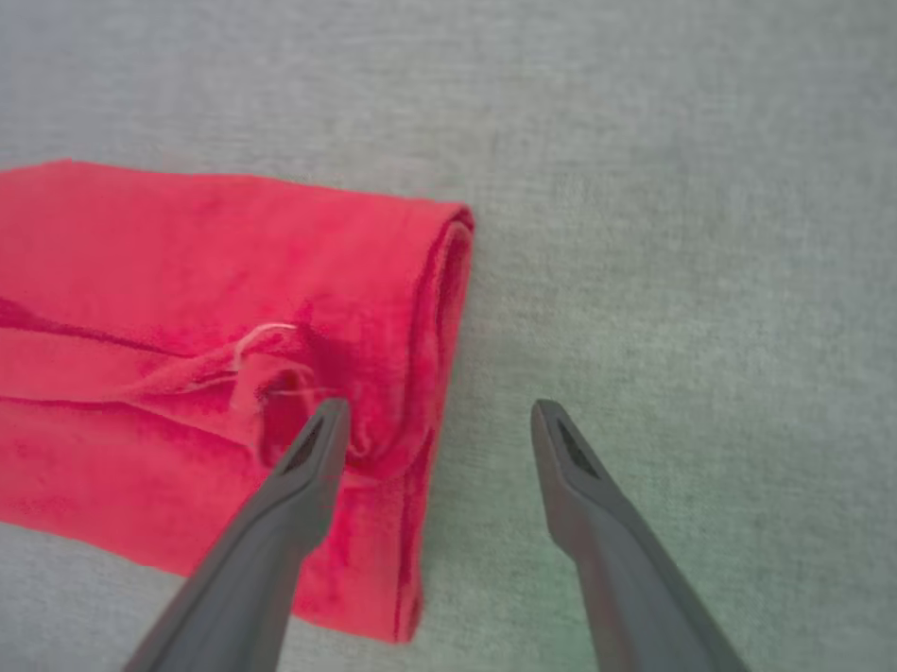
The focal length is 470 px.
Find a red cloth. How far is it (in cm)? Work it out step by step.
Position in the image: (105, 320)
Edge pixels: (104, 548), (158, 174)
Size in the image = √((158 - 104)² + (548 - 174)²) = 378 px
Actual size ≈ 12.7 cm
Depth = focal length · actual size / size in the image = 470 · 12.7 / 378 = 15.8 cm
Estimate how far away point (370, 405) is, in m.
0.12
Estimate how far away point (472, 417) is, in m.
0.14
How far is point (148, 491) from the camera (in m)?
0.15
